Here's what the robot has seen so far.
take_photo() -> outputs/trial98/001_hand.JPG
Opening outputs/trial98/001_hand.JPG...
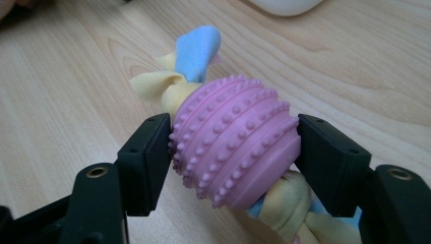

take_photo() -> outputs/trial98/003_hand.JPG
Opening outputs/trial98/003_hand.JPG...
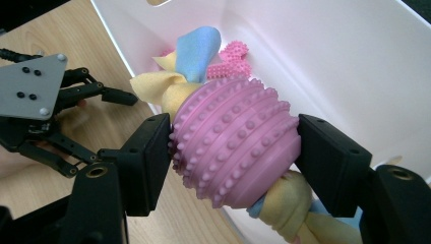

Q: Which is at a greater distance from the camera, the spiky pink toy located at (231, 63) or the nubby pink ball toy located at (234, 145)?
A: spiky pink toy
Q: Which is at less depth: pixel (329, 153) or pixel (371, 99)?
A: pixel (329, 153)
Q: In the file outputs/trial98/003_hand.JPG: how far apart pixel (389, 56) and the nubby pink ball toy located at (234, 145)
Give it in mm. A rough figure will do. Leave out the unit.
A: 180
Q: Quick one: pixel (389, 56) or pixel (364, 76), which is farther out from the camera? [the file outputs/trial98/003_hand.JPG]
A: pixel (364, 76)
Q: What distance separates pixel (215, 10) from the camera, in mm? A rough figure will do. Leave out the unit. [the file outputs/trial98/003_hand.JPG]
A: 297
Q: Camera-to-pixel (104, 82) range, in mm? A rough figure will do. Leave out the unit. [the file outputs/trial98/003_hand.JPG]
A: 311
